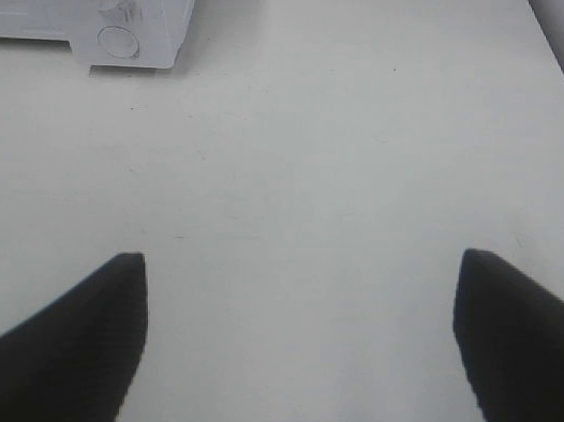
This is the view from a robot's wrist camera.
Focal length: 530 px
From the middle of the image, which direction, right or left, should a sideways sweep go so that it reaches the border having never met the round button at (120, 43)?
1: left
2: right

2

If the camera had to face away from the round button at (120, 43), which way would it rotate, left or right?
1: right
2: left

1

